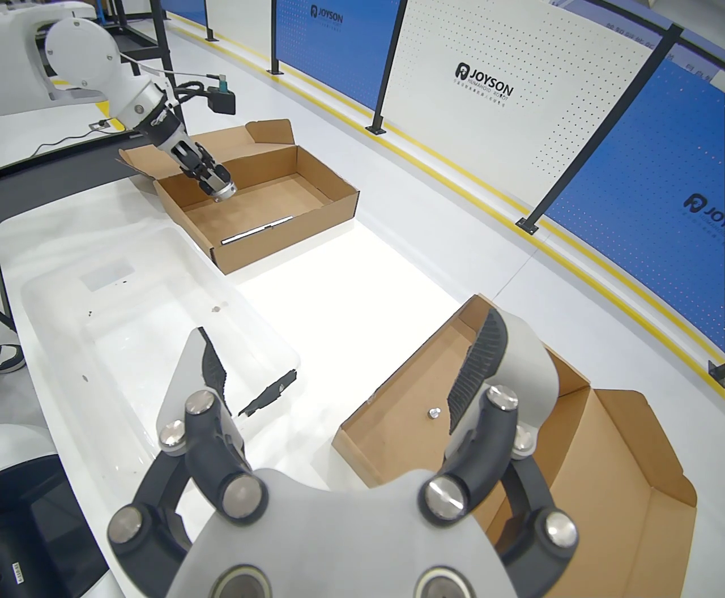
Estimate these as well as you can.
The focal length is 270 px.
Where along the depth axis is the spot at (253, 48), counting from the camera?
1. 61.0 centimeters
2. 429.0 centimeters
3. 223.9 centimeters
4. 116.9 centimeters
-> 3
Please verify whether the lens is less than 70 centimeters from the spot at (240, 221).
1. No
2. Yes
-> 2
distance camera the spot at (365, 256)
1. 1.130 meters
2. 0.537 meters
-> 2
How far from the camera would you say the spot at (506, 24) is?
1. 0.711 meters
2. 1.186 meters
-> 2
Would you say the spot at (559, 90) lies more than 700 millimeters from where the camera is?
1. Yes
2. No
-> 1
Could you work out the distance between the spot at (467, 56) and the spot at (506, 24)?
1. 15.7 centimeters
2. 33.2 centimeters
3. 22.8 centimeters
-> 3
